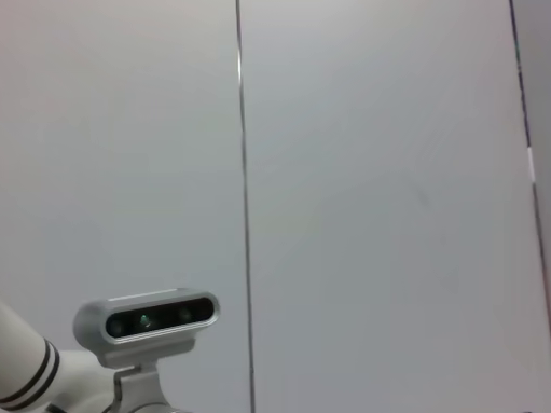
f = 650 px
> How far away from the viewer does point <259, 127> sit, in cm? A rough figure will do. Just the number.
79
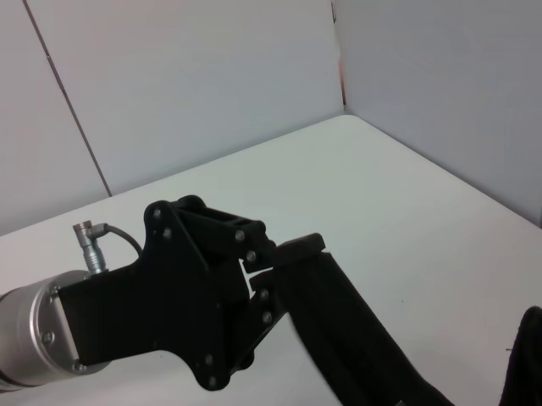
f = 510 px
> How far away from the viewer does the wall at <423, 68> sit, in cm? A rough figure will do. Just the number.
62
